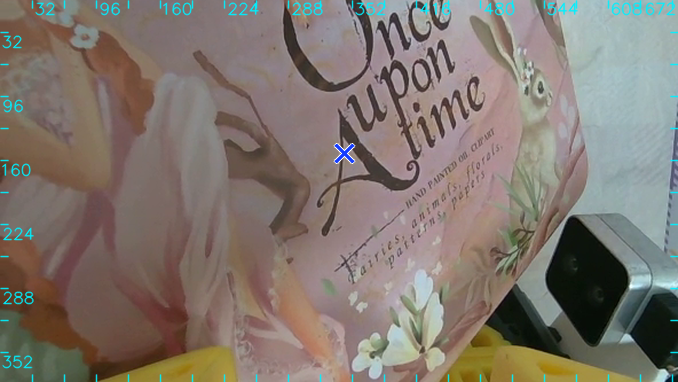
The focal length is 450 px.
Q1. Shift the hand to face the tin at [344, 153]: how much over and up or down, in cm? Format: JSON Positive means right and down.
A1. {"right_cm": -0.5, "down_cm": -3.4}

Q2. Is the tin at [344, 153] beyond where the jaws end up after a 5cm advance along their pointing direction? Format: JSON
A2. {"answer": false}

